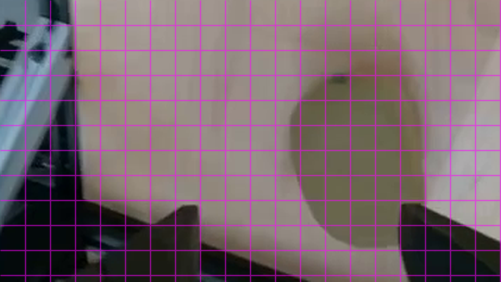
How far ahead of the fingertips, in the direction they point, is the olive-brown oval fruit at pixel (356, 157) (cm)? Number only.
5.3
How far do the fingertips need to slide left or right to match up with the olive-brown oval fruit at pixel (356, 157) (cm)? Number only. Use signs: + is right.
2.6
